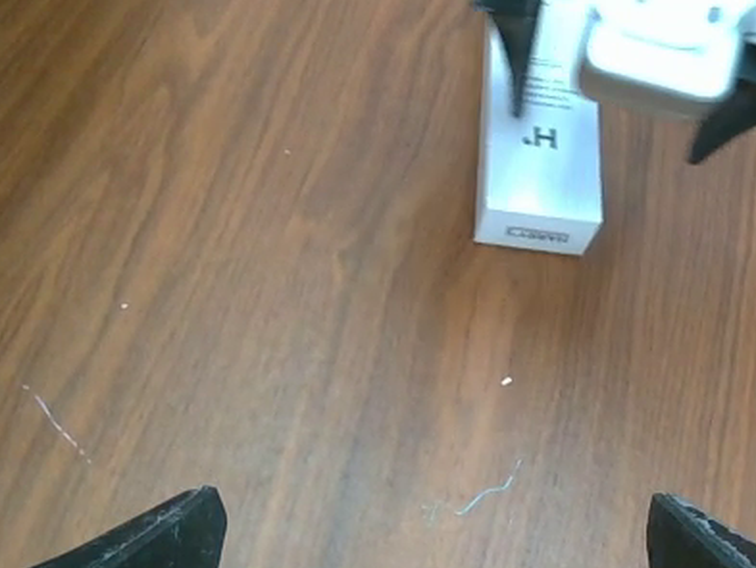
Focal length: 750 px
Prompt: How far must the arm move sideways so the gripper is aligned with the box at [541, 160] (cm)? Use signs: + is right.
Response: +4.3

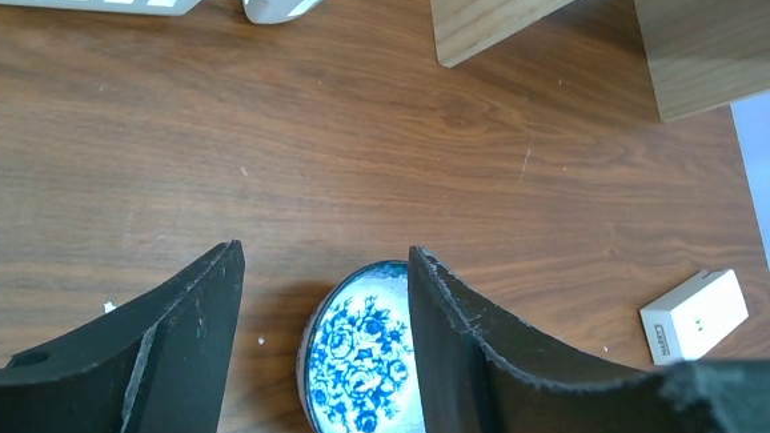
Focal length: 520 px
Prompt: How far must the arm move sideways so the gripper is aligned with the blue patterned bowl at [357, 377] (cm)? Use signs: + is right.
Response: +1.2

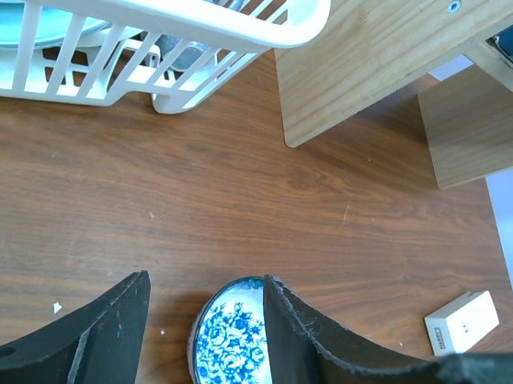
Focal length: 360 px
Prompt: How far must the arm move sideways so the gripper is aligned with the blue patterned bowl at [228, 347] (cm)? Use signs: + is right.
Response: +1.2

